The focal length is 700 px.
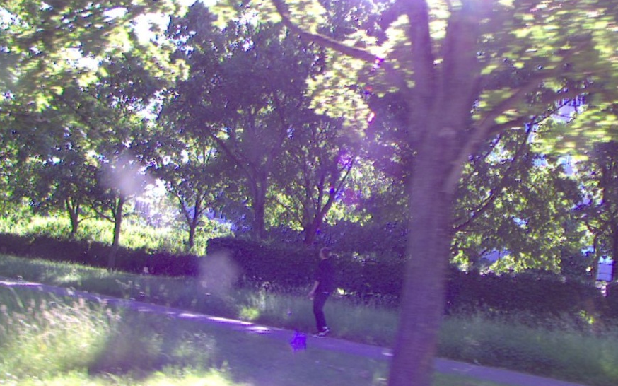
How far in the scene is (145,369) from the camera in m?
7.66

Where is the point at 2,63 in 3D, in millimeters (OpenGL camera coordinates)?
(-4374, 1752, -10169)

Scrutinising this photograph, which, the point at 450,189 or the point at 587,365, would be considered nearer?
the point at 450,189

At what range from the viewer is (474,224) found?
34.4 metres

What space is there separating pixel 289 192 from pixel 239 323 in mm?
19583

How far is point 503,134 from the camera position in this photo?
596 cm

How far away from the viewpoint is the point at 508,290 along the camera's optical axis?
73.8ft

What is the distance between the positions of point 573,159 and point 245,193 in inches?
1115

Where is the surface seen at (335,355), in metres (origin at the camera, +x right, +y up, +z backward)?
(0.43, -2.57, -11.25)

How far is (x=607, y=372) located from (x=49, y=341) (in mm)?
9899

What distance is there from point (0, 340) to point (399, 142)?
1582 cm

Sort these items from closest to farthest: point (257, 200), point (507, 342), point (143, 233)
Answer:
point (507, 342) → point (257, 200) → point (143, 233)

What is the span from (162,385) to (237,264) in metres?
18.1

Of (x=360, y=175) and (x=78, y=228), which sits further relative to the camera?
(x=360, y=175)

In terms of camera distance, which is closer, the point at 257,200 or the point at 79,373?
the point at 79,373

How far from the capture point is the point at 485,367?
1316cm

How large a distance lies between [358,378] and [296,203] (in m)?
31.8

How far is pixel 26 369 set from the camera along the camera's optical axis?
6.71m

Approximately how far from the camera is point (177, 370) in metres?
7.86

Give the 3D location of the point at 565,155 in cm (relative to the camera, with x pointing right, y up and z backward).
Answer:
(269, 36, -747)

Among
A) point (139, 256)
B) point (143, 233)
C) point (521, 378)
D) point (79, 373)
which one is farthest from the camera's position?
point (143, 233)

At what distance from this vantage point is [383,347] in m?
14.3

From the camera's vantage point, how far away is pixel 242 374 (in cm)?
812
